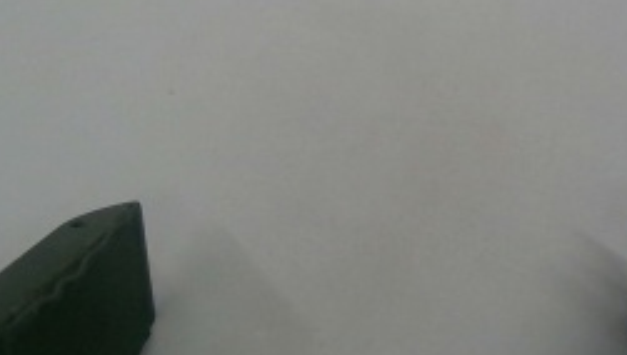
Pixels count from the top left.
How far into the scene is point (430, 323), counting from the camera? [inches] It's roughly 3.7 inches from the lens.
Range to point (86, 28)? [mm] Approximately 135 millimeters.
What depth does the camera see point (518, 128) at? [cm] About 11.3 centimeters from the camera.
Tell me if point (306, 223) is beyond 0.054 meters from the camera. yes
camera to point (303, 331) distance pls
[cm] Looks like 9.5 centimeters.
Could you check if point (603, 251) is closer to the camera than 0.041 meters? no
